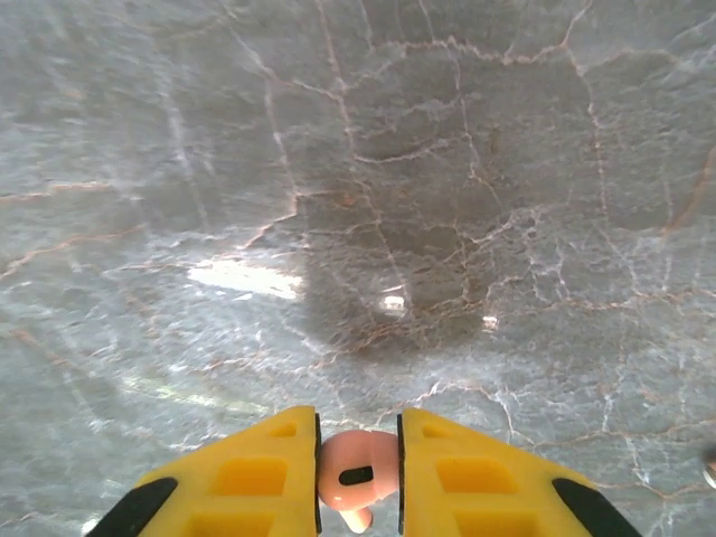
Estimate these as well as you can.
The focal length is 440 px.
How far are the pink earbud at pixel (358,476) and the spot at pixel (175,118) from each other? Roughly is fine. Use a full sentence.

Between the pink earbud at pixel (358,476) and the spot at pixel (175,118), the distance is 8 centimetres.

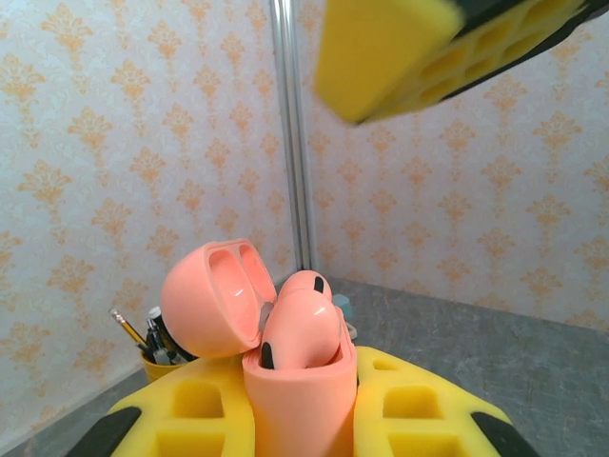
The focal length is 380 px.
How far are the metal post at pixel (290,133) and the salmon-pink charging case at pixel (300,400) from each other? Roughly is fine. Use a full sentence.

Between the metal post at pixel (290,133) and the salmon-pink charging case at pixel (300,400), the distance is 78 centimetres.

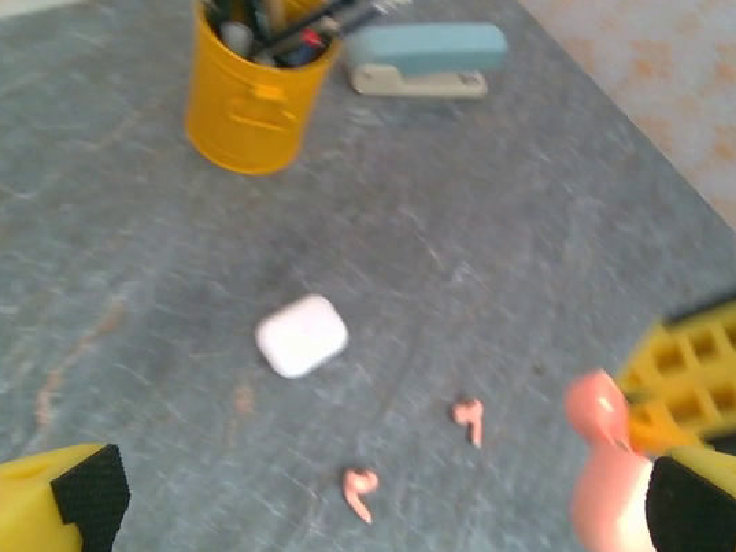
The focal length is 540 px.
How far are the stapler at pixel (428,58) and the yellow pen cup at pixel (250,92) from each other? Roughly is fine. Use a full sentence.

Between the stapler at pixel (428,58) and the yellow pen cup at pixel (250,92), the distance is 21 centimetres.

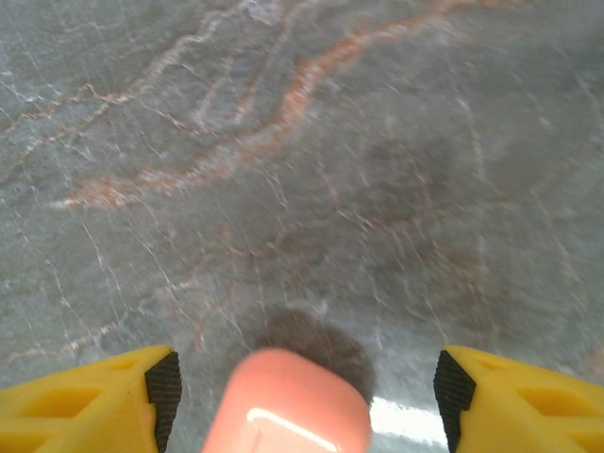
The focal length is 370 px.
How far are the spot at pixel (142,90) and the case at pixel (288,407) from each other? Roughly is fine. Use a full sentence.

Between the spot at pixel (142,90) and the case at pixel (288,407), the distance is 11 centimetres.

